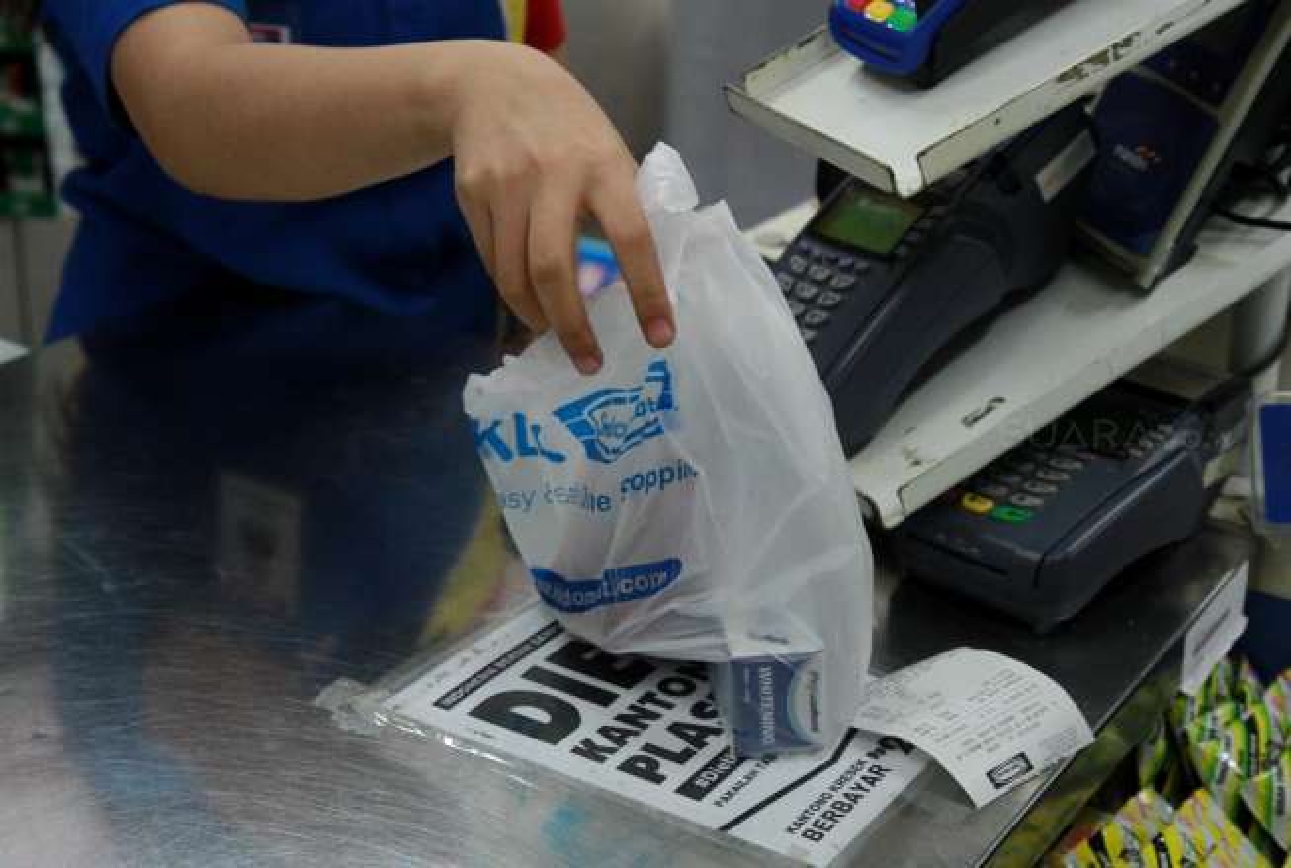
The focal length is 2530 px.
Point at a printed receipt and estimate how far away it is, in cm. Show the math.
Location: (977, 718)
Opposite edges: (864, 694), (1092, 740)
Size in the image = √((1092 - 864)² + (740 - 694)²) = 233 px
Actual size ≈ 10.9 cm
Distance from the camera = focal length × actual size / size in the image = 2530 × 10.9 / 233 = 118.4 cm
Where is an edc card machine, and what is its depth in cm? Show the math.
Location: (1078, 501)
Opposite edges: (920, 580), (1248, 406)
Size in the image = √((1248 - 920)² + (580 - 406)²) = 371 px
Actual size ≈ 19.0 cm
Distance from the camera = focal length × actual size / size in the image = 2530 × 19.0 / 371 = 129.6 cm
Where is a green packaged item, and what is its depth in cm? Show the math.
Location: (1234, 754)
Opposite edges: (1206, 787), (1270, 714)
Size in the image = √((1270 - 1206)² + (787 - 714)²) = 97 px
Actual size ≈ 5.1 cm
Distance from the camera = focal length × actual size / size in the image = 2530 × 5.1 / 97 = 133.0 cm
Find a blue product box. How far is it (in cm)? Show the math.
Location: (774, 693)
Opposite edges: (768, 631), (777, 752)
Size in the image = √((777 - 768)² + (752 - 631)²) = 121 px
Actual size ≈ 5.5 cm
Distance from the camera = focal length × actual size / size in the image = 2530 × 5.5 / 121 = 115.0 cm
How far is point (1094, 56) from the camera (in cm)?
119.0
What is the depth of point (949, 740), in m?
1.163
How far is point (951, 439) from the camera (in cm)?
127.8
